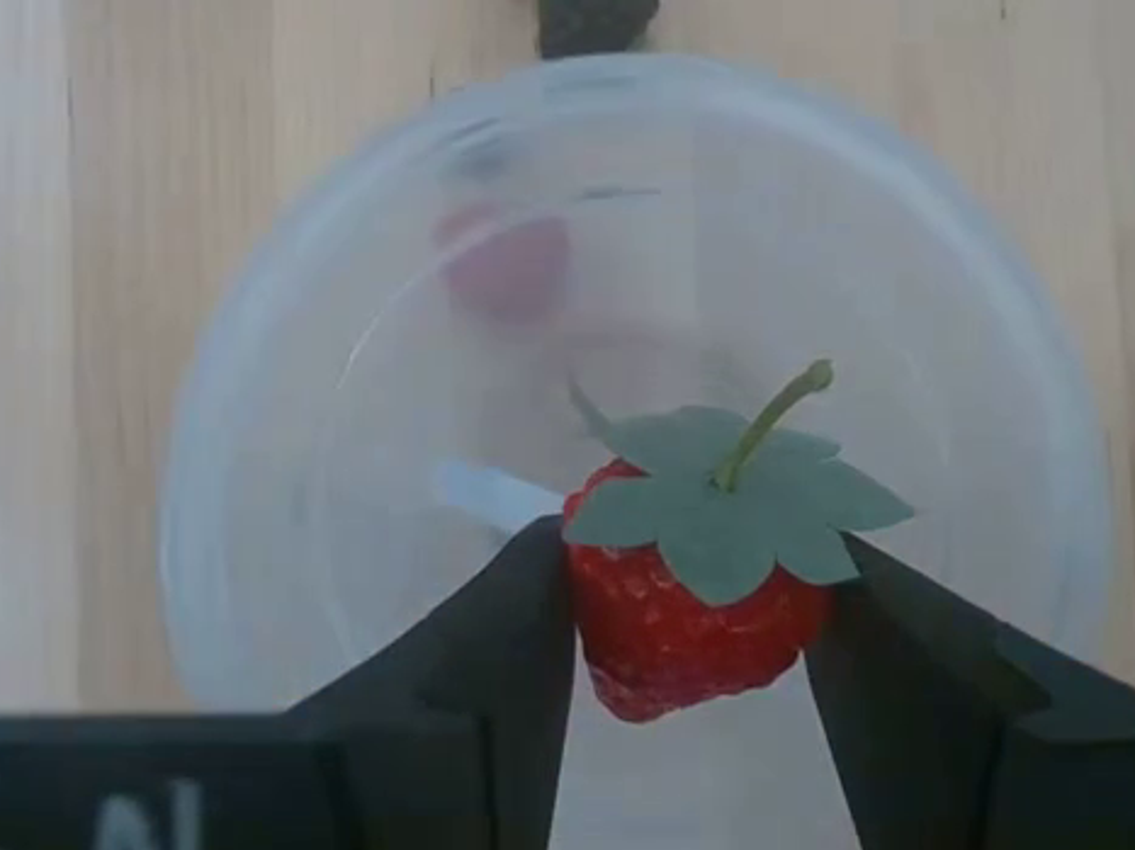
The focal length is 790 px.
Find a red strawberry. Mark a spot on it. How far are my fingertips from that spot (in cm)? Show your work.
Where the fingertips would meet: pixel (699, 569), depth ≈ 10.9 cm
Red strawberry: pixel (679, 652), depth ≈ 8.6 cm
Ahead = object depth - fingertip depth = 8.6 - 10.9 = -2.3 cm
Right of the fingertips ≈ -0.4 cm
Down from the fingertips ≈ 0.5 cm
Distance = √(ahead² + right² + down²) = √((-2.3)² + (-0.4)² + 0.5²) = 2.4 cm
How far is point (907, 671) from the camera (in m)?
0.075
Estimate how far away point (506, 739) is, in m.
0.061
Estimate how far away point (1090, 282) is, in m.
0.173
